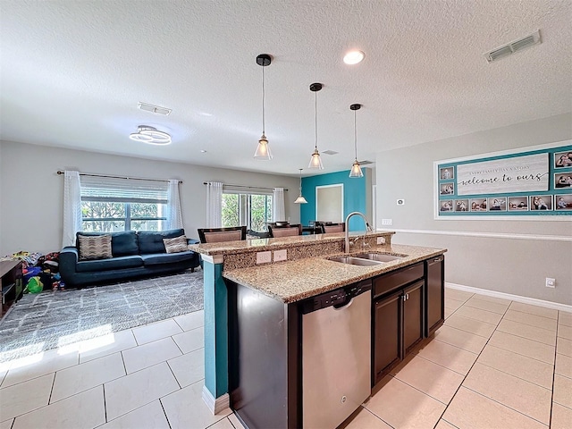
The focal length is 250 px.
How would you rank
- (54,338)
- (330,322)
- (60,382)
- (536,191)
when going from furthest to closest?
1. (536,191)
2. (54,338)
3. (60,382)
4. (330,322)

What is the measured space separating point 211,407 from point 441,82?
131 inches

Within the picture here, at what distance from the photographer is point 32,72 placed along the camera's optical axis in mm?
2186

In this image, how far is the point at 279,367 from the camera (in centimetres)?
123

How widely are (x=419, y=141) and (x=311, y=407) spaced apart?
4.40 m

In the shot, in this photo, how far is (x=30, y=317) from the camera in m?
2.93

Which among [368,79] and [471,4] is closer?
[471,4]

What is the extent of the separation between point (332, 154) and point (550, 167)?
130 inches

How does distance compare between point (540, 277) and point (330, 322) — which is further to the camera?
point (540, 277)

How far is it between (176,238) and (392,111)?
4.73m

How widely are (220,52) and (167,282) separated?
152 inches

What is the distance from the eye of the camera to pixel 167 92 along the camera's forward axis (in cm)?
259

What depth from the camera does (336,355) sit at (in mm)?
1372

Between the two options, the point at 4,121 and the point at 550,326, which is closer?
the point at 550,326

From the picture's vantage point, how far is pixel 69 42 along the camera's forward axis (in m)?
1.81

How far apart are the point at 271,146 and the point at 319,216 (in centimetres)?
403

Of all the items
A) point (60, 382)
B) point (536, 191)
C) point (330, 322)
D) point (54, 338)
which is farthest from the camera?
point (536, 191)

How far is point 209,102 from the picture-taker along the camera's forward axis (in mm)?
2828

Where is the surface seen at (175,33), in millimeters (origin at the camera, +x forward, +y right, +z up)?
(1743, -779, 1277)

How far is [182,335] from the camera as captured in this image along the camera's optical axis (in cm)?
259

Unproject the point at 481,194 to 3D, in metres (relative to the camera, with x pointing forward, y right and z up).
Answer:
(3.78, 2.99, 0.31)

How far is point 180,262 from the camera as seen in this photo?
5066 millimetres

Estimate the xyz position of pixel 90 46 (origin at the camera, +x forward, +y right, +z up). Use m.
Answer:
(1.86, -1.47, 1.27)
